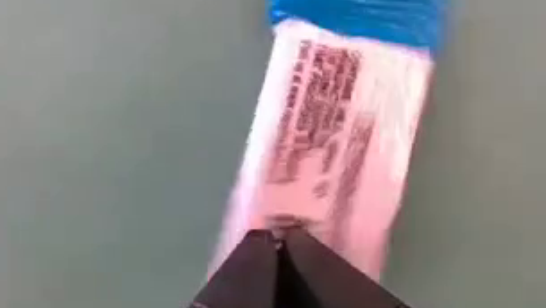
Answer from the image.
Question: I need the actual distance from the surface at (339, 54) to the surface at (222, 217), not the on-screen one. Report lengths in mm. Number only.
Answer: 43

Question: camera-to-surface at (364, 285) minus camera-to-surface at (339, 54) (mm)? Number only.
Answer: -35

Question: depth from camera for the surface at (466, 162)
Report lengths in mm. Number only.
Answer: 129

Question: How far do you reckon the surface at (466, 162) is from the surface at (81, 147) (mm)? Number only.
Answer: 84

